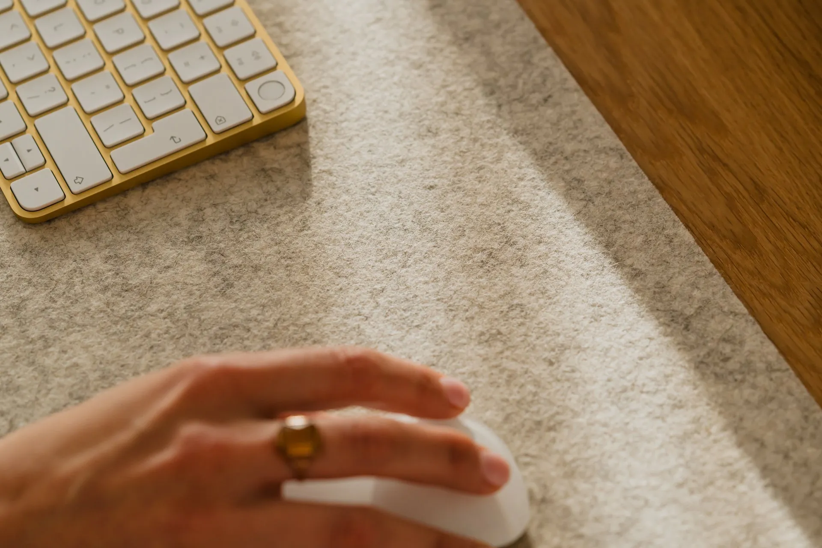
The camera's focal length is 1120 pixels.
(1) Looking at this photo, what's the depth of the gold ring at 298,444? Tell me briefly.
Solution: The gold ring at 298,444 sits 348 mm from the camera.
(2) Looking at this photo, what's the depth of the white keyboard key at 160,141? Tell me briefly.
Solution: The white keyboard key at 160,141 sits 420 mm from the camera.
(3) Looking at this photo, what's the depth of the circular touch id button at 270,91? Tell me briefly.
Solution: The circular touch id button at 270,91 sits 429 mm from the camera.
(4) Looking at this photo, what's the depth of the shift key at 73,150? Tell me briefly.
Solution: The shift key at 73,150 sits 420 mm from the camera.
